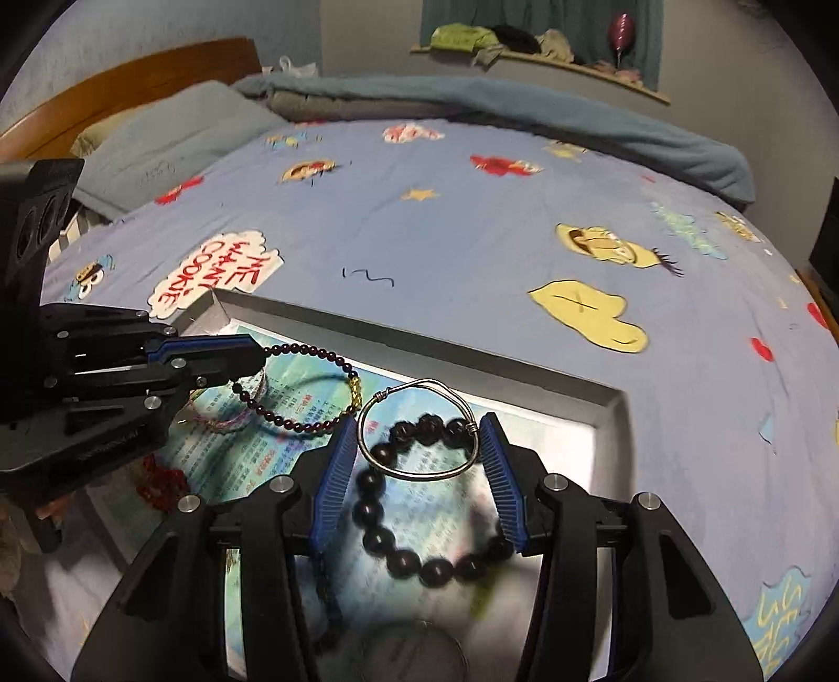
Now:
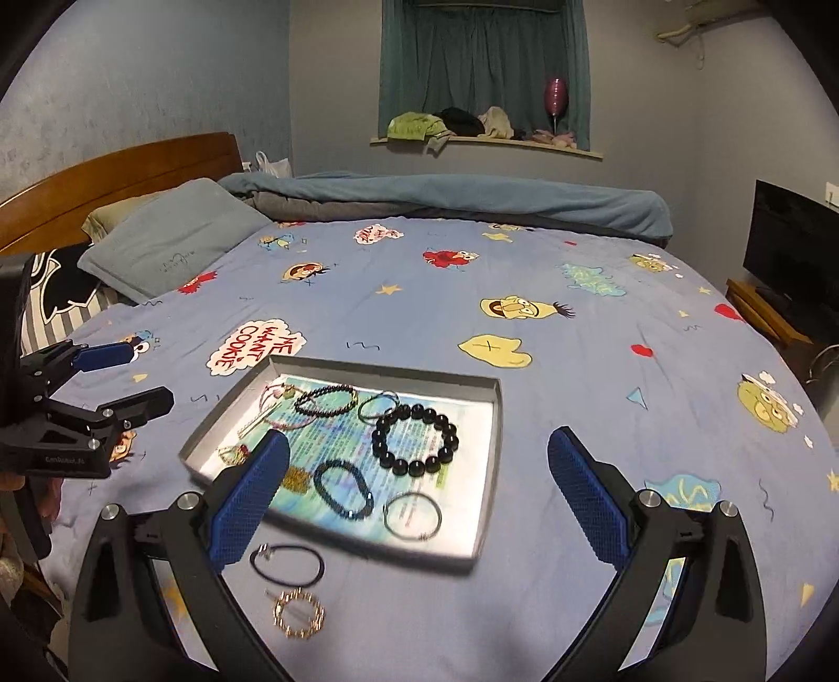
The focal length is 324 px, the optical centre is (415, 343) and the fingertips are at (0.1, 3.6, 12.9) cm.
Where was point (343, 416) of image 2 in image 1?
[311, 417]
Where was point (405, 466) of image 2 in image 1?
[413, 565]
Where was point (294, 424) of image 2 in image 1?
[229, 420]
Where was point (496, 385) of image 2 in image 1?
[618, 402]
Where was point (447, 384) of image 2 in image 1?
[515, 382]
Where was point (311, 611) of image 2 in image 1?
out of view
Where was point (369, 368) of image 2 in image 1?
[377, 330]
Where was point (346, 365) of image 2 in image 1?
[336, 320]
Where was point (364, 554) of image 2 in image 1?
out of view
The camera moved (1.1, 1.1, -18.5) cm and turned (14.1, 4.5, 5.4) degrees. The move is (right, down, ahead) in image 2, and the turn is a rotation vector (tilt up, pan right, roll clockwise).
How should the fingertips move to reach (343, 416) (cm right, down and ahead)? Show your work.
Same point in image 1: (311, 417)
Lens distortion: small
Without the rotation = (311, 417) rotated by (-14.1, -4.5, -5.4) degrees = (283, 524)
Shift in y = 524 − 416 = 108 px
Pixels from centre = 524 − 343 = 181 px
Depth = (focal length × move down − pixels from centre × move ahead) / shift = (324 × 1.1 − 181 × (-18.5)) / 108 = (356.4 − (-3348.5)) / 108 = 3704.9 / 108 = 34.3 cm
Right of the camera ≈ -7.9 cm
Down from the camera ≈ 8.0 cm
Offset = (right, down, depth) − fingertips = (-7.9, 8.0, 34.3) − (0.1, 3.6, 12.9) = (-8.0, 4.4, 21.4) cm
Is that point where the fingertips would close? no
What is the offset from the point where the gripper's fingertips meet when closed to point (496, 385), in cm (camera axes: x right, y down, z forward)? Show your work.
Same point in image 1: (618, 402)
Lens distortion: too large to triangulate
Depth by eye ≈ 32.2 cm
Right of the camera ≈ 8.3 cm
Down from the camera ≈ 4.3 cm
Offset = (right, down, depth) − fingertips = (8.3, 4.3, 32.2) − (0.1, 3.6, 12.9) = (8.2, 0.7, 19.3) cm
Is that point where the fingertips would close? no
